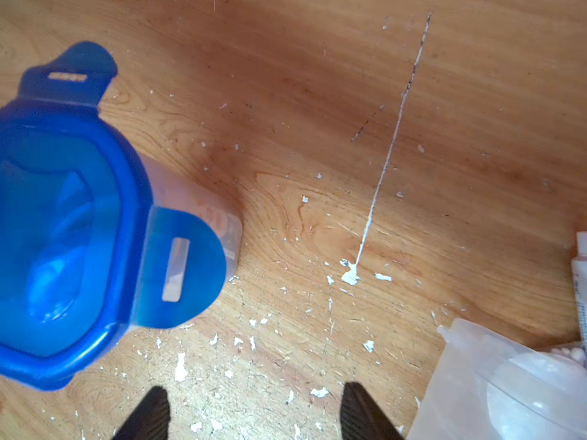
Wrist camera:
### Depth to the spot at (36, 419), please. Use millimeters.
I'd estimate 241 millimeters.

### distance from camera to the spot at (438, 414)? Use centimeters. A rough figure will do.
Close to 21 centimeters.

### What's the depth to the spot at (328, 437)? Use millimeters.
About 219 millimeters from the camera.

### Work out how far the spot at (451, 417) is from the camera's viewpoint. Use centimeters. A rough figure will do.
21 centimeters, roughly.

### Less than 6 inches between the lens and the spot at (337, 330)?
No

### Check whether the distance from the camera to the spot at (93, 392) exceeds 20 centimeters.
Yes

